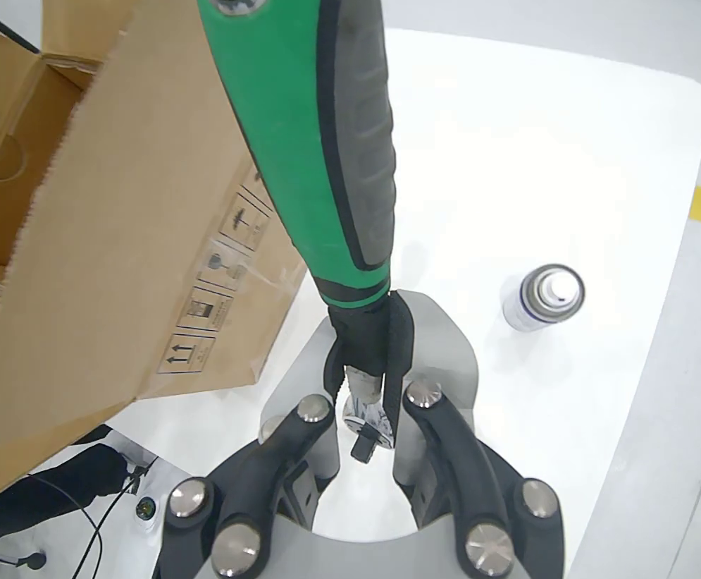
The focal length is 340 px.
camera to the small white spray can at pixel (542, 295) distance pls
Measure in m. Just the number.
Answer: 0.231
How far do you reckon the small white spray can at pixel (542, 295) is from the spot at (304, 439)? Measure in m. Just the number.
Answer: 0.214
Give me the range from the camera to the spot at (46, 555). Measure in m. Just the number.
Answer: 1.205
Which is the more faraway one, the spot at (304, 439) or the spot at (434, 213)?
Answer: spot at (434, 213)
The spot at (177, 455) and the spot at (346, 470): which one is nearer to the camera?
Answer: spot at (346, 470)
